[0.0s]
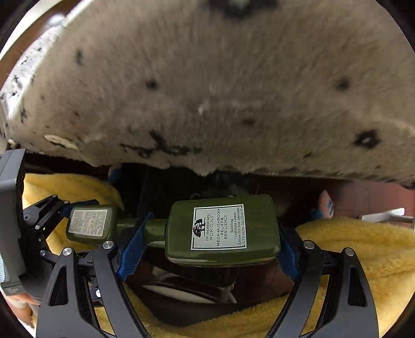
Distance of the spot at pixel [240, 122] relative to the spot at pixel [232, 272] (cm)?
About 21.7 centimeters
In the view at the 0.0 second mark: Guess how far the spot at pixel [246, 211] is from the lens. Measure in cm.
About 9.0 centimeters
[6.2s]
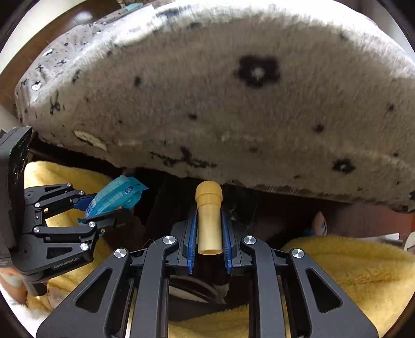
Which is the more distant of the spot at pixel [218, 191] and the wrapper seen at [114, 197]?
The wrapper seen at [114, 197]
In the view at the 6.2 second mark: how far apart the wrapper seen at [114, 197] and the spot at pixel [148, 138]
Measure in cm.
About 8.1 centimeters
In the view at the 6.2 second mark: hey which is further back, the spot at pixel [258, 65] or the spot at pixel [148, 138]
The spot at pixel [148, 138]
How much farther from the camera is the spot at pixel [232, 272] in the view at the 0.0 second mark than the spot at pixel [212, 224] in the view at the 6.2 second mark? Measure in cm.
10.7 centimeters
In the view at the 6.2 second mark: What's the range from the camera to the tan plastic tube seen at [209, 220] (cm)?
About 10.4 centimeters
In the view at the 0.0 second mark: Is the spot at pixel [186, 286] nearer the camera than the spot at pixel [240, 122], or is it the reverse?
The spot at pixel [240, 122]
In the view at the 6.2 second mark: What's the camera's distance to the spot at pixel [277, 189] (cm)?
About 20.7 centimeters
